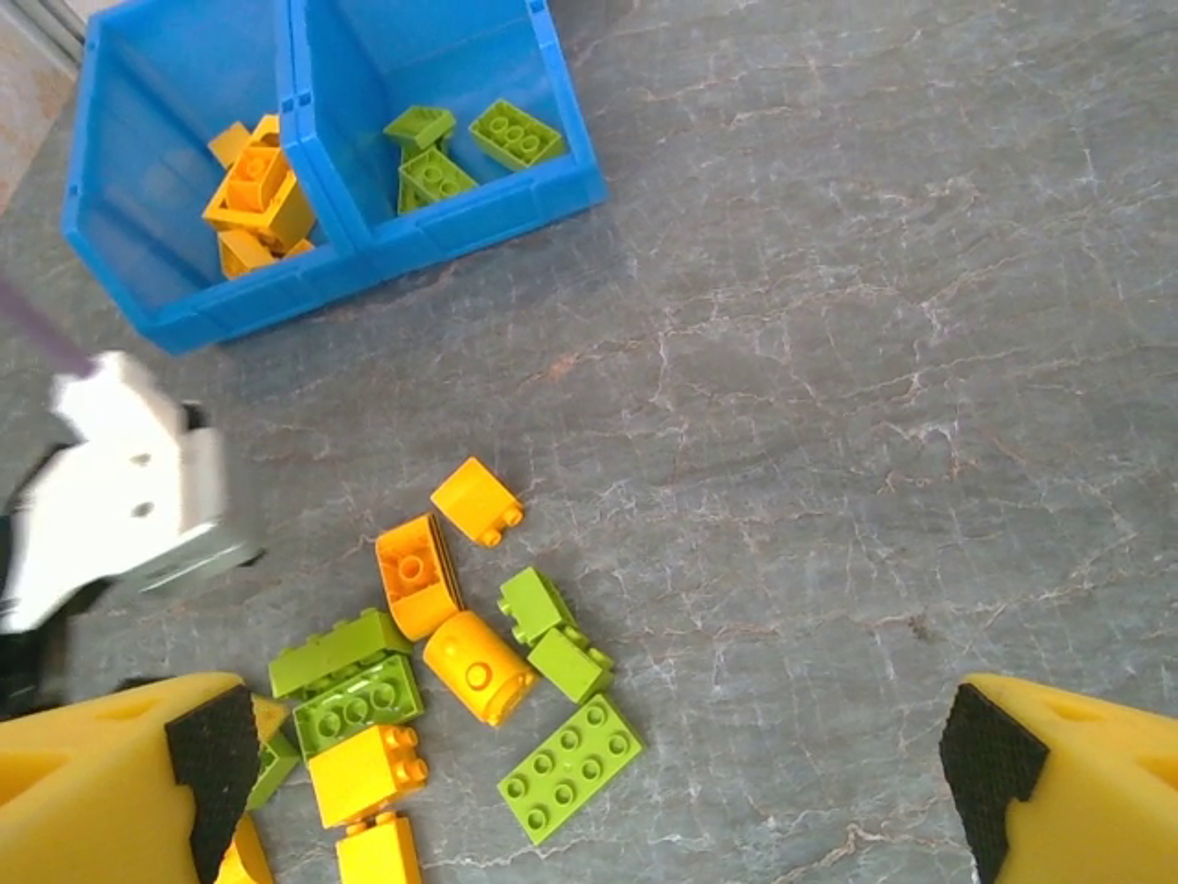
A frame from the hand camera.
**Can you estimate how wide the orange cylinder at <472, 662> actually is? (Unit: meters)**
~0.033 m

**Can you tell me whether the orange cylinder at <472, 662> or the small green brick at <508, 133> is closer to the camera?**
the orange cylinder

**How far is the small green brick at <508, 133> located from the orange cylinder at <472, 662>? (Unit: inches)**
~13.4 in

